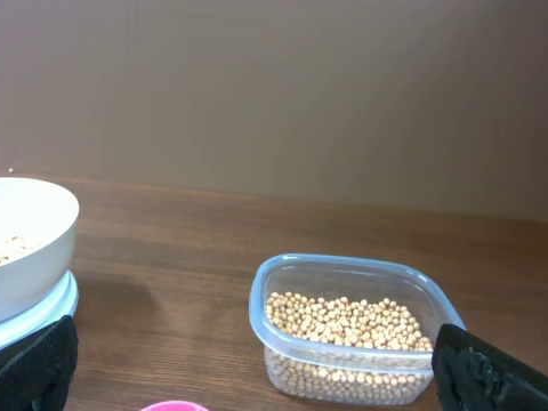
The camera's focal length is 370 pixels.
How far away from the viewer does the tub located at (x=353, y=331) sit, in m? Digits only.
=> 0.323
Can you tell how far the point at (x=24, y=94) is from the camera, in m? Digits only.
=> 0.559
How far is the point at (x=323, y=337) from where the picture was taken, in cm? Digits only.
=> 31.2
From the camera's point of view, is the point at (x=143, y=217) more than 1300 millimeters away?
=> no
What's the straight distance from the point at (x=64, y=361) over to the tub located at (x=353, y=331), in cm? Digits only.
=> 27.5
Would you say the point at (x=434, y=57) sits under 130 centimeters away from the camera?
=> yes
